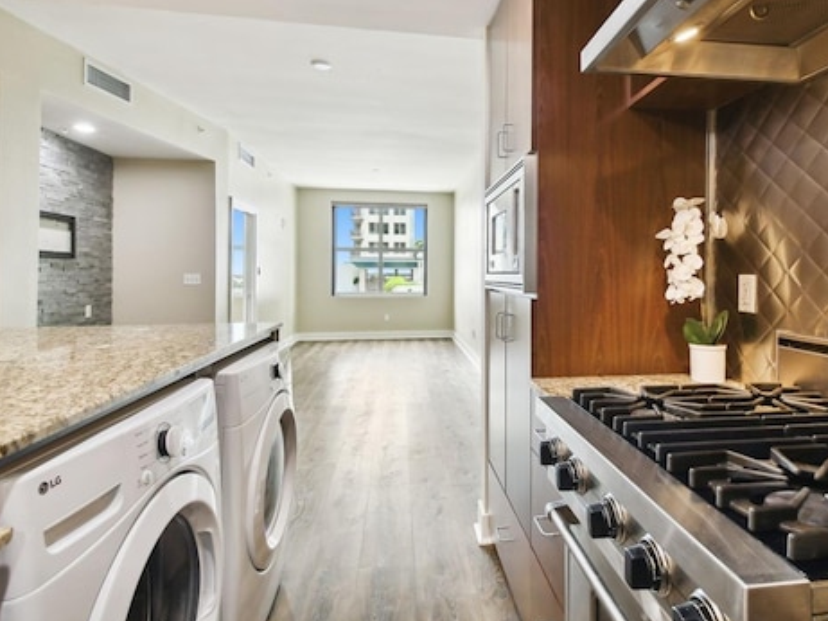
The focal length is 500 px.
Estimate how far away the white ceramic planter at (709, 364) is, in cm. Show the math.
Edges: (707, 344), (707, 384)
Physical size: about 12.1 cm
Size in the image = 384 - 344 = 40 px
Depth = focal length * physical size / size in the image = 500 * 12.1 / 40 = 151.2 cm
